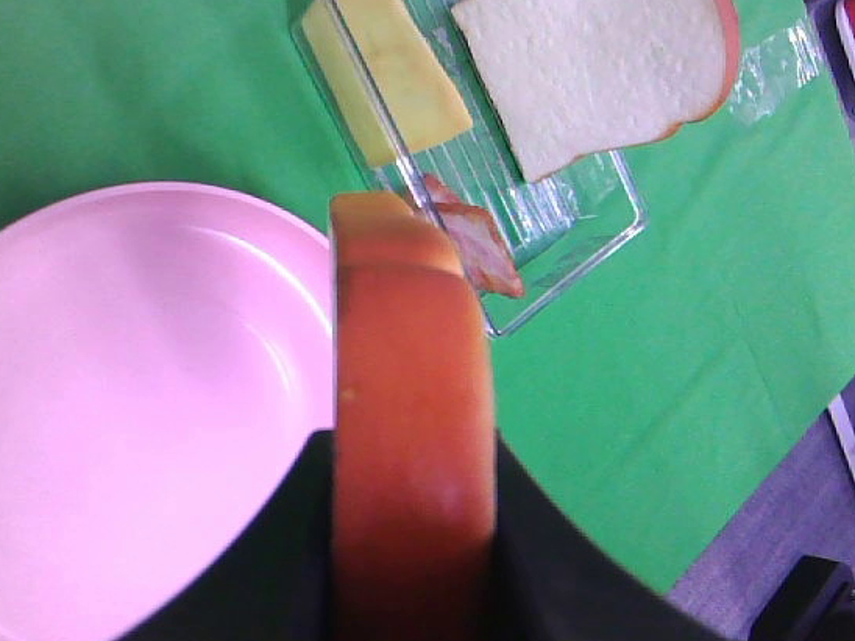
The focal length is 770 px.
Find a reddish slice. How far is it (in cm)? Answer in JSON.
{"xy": [412, 498], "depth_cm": 8.1}
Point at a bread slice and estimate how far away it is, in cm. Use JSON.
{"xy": [604, 49], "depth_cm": 38.3}
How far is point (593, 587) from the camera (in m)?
0.075
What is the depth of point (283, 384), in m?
0.343
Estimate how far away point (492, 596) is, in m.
0.085
